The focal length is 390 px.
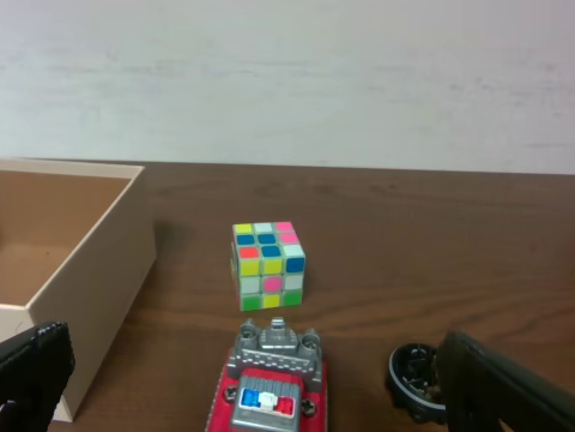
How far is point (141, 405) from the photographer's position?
25.8 centimetres

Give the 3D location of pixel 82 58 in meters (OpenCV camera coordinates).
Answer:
(-0.289, -0.222, 0.518)

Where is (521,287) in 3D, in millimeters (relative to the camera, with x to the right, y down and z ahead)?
(229, 70, 403)

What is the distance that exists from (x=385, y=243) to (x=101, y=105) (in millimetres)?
445

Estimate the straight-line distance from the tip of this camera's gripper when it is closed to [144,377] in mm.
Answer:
222

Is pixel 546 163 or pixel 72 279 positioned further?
pixel 546 163

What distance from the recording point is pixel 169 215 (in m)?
0.472

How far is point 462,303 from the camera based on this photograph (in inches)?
14.81

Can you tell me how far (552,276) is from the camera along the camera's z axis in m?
0.421

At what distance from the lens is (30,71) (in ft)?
1.709

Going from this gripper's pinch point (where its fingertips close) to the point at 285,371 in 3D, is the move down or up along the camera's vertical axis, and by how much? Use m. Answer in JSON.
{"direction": "down", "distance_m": 0.054}

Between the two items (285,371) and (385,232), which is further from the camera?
(385,232)

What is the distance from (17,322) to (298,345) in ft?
0.530

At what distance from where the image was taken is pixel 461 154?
2.078 feet

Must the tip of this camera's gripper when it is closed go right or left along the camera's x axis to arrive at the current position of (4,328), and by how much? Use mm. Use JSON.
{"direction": "left", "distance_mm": 151}

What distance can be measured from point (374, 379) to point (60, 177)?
325mm

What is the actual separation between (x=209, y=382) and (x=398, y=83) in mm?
475

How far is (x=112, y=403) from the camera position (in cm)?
25.6

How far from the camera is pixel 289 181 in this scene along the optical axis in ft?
1.887

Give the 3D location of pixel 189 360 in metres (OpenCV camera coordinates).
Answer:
(-0.075, 0.111, 0.292)

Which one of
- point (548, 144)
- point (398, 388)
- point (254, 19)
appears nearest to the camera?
point (398, 388)

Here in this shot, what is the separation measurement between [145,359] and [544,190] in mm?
597

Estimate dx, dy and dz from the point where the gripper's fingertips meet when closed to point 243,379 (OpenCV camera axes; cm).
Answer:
(-1.4, 5.3, 11.1)

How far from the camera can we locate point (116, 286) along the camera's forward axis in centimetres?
29.0

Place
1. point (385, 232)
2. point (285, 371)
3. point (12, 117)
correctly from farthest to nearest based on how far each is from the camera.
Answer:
point (12, 117), point (385, 232), point (285, 371)

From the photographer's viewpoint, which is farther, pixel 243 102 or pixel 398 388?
pixel 243 102

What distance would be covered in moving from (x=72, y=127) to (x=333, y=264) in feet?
1.472
